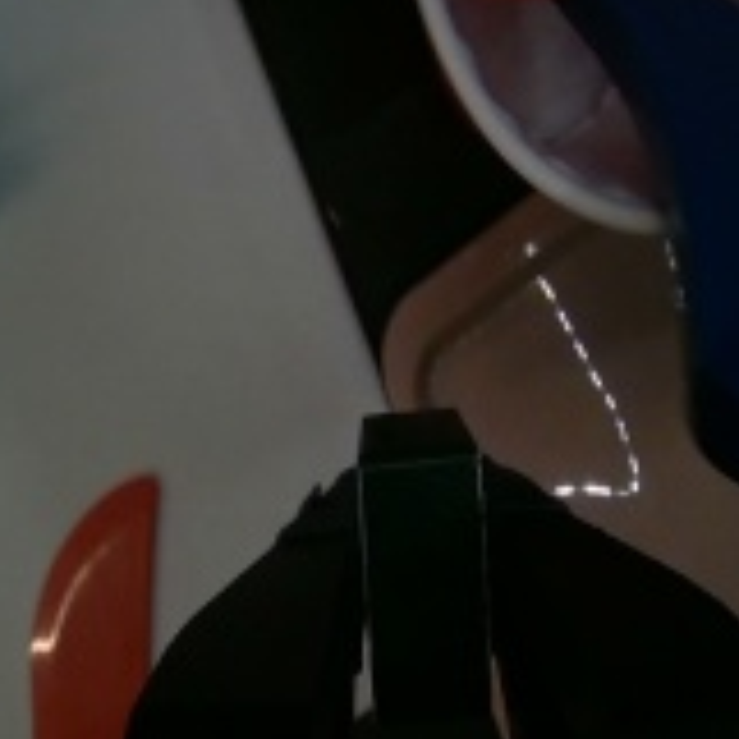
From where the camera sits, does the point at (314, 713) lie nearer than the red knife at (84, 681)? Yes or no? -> yes
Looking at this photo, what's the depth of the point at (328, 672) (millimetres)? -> 85 millimetres.
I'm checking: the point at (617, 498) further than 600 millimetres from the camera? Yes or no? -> no
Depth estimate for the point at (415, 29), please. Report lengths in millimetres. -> The point at (415, 29) sits about 232 millimetres away.
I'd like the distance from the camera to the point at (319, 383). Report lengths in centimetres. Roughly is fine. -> Somewhere near 24 centimetres.
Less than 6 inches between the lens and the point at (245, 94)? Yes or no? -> no
